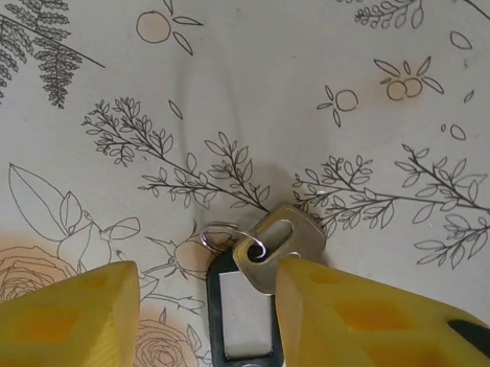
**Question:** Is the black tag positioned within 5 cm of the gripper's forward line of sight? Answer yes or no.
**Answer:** yes

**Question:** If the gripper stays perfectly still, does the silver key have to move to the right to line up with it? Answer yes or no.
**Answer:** no

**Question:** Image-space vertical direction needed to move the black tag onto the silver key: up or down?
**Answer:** up

